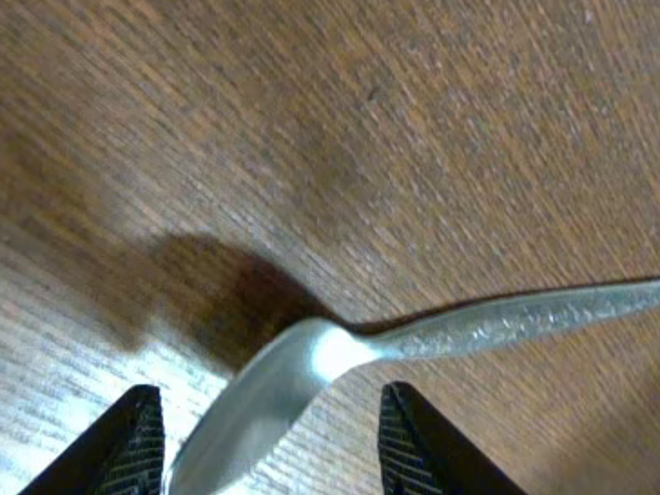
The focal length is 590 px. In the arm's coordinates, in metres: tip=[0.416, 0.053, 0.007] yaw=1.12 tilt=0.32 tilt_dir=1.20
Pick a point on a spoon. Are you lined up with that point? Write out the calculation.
Spoon: pixel (316, 350)
Going straight down, the gripper lands at: (243, 356)
Error right in the image ≈ 0.014 m
Error up in the image ≈ -0.001 m
Image right, in the arm's axes = (cos(yaw), sin(yaw)) = (cos(1.12), sin(1.12)) = (0.436, 0.900)
Image up, in the arm's axes = (-sin(yaw), cos(yaw)) = (-0.900, 0.436)
Move = error right · image right + error up · image up = 0.014 · (0.436, 0.900) + (-0.001) · (-0.900, 0.436) = (0.007, 0.012) m
Goal = tip + move = (0.416, 0.053) + (0.007, 0.012) = (0.423, 0.065) m
Distance to move = √(0.007² + 0.012²) = 0.014 m
Lined up (within 0.02 m)? 0.014 < 0.02, so yes
